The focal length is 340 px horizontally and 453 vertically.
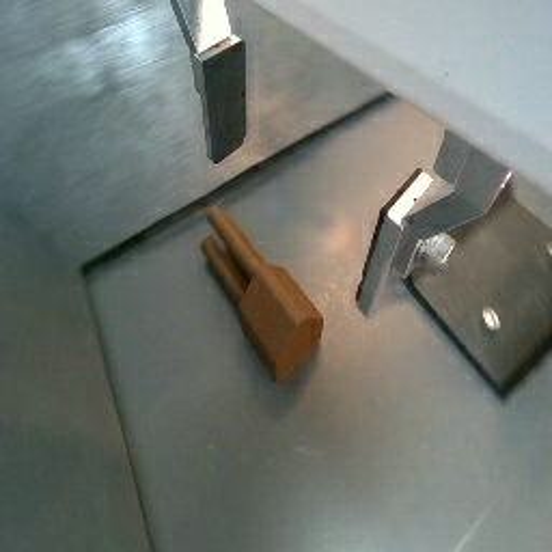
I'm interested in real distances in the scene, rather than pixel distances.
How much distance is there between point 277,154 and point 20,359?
228 mm

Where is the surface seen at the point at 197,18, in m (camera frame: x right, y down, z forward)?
(-0.025, -0.066, 0.114)

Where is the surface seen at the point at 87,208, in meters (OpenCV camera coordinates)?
(-0.140, -0.041, 0.258)

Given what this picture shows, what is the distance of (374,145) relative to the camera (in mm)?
329

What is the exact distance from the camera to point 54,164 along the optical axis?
0.250 meters

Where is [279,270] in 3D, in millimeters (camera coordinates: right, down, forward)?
(6, -4, 224)

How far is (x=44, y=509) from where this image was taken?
5.87 inches

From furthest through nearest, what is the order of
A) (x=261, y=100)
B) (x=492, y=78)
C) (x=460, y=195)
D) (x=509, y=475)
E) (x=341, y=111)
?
(x=341, y=111), (x=261, y=100), (x=509, y=475), (x=460, y=195), (x=492, y=78)

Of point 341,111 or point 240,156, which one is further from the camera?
point 341,111

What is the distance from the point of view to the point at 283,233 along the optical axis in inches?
10.99

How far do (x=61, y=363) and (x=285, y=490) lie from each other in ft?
0.467

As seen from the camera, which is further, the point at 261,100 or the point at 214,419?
the point at 261,100

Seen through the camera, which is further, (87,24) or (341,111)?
(341,111)

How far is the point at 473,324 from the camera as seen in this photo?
0.225 metres

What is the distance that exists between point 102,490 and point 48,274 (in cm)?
12.3

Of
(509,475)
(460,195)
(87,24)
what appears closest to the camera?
(460,195)

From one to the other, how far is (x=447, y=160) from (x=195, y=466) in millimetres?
176

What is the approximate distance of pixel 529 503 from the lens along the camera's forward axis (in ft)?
0.597

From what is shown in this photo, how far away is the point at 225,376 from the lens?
0.730 feet

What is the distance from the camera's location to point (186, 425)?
208mm

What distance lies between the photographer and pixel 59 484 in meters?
0.159

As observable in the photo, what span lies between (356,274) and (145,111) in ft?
0.637

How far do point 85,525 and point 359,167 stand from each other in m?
0.285
